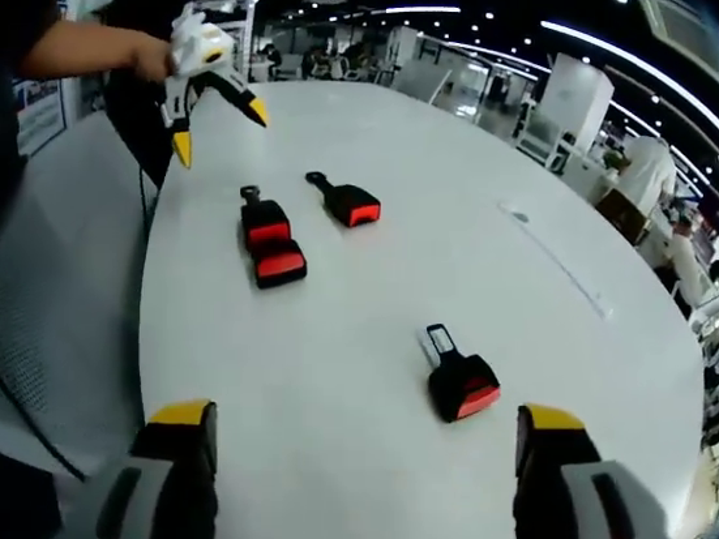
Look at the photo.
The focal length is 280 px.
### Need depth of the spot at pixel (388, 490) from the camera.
approx. 0.145 meters

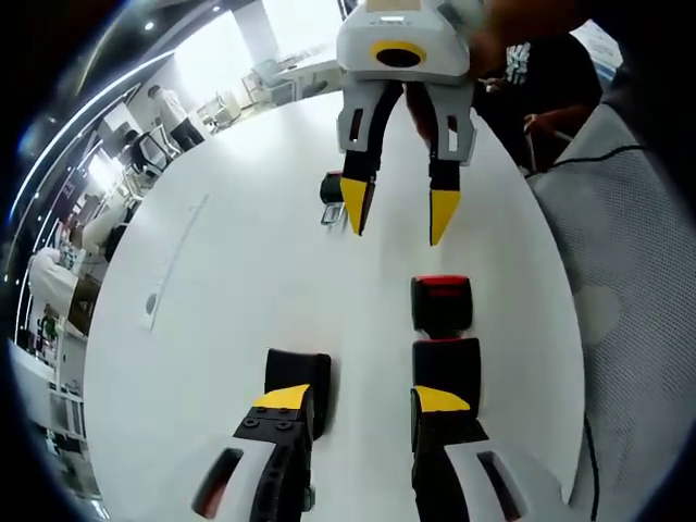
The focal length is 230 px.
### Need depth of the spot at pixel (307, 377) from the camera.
approx. 0.152 meters

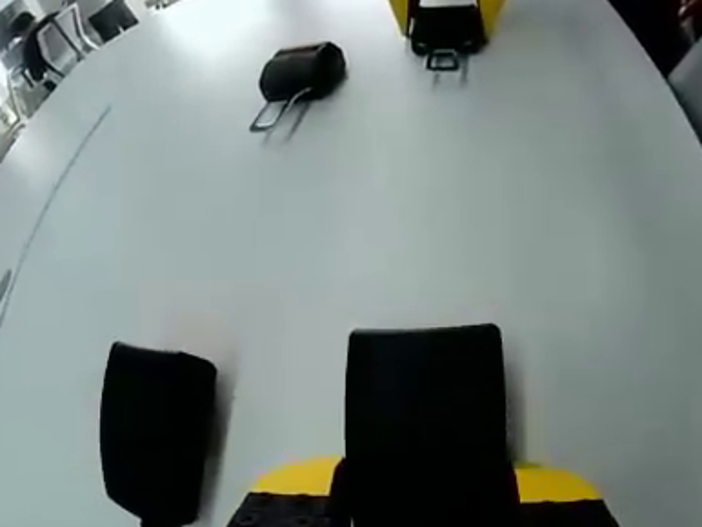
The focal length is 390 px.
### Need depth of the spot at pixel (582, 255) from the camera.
approx. 0.146 meters

